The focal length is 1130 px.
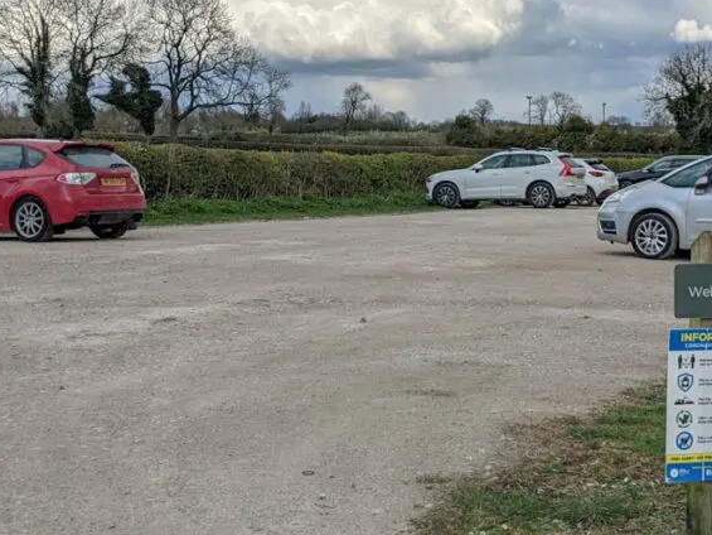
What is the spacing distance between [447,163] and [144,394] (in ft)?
97.1

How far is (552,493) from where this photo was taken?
5.32m

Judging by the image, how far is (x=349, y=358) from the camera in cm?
840

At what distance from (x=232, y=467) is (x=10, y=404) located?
1917 mm

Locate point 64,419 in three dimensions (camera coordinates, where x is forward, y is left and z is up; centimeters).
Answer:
(663, 166, -86)

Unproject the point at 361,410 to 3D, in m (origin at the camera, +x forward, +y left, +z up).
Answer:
(6.86, -0.03, -0.85)

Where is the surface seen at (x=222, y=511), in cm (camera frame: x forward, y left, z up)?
(508, 58, -107)

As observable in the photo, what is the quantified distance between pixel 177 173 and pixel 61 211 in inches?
380

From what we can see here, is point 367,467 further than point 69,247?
No

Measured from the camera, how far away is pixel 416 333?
950 cm

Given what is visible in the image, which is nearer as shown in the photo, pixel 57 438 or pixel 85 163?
pixel 57 438

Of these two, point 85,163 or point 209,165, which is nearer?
point 85,163

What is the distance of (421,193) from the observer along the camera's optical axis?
33.5 metres

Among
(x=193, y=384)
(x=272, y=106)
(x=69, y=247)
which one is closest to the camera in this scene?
(x=193, y=384)

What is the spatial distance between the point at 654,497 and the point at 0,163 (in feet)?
44.4

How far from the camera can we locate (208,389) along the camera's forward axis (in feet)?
24.3

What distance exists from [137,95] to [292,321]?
66589mm

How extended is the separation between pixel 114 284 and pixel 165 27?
6982 centimetres

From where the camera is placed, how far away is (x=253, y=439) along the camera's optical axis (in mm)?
6230

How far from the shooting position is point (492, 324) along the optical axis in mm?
9946

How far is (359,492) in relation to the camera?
211 inches

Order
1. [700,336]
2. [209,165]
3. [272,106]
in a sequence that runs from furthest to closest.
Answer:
[272,106] > [209,165] > [700,336]

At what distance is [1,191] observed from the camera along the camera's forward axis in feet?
54.5
